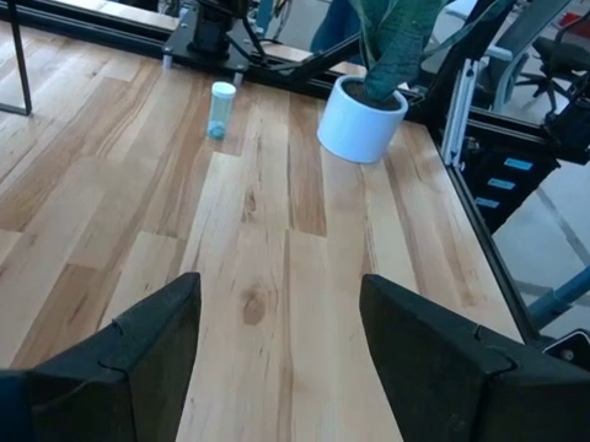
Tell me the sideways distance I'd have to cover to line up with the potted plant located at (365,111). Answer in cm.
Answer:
12.2 cm right
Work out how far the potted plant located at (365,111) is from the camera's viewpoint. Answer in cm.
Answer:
Approx. 47.0 cm
